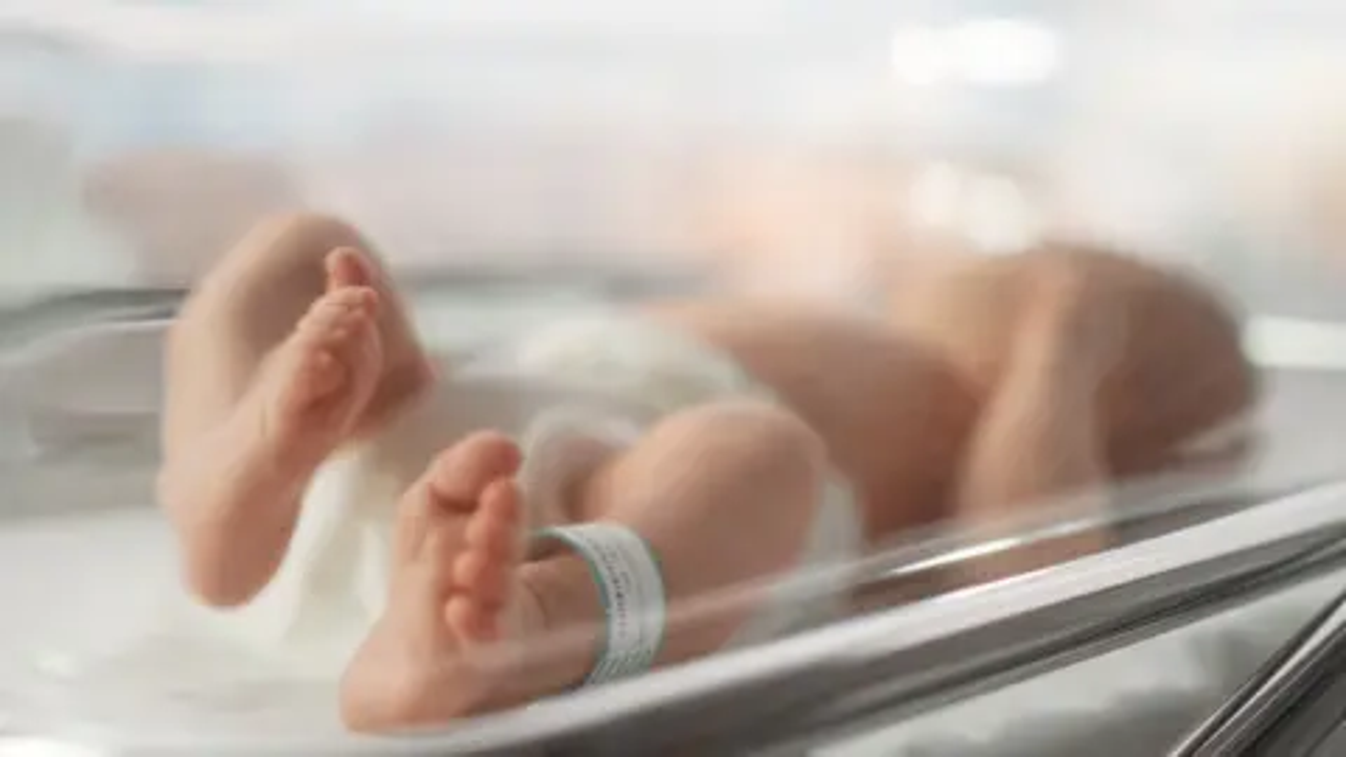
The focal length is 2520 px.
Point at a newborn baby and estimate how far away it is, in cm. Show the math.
Location: (640, 452)
Edges: (161, 494), (1246, 385)
Span in pixels = √((1246 - 161)² + (494 - 385)²) = 1090 px
Physical span ≈ 30.7 cm
Distance = focal length × physical span / span in pixels = 2520 × 30.7 / 1090 = 71.0 cm
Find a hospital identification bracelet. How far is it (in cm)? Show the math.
Location: (621, 595)
Edges: (601, 522), (640, 671)
Span in pixels = √((640 - 601)² + (671 - 522)²) = 154 px
Physical span ≈ 4.0 cm
Distance = focal length × physical span / span in pixels = 2520 × 4.0 / 154 = 65.5 cm
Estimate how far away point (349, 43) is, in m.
0.867
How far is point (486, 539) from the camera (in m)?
0.613
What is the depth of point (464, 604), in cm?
61.2
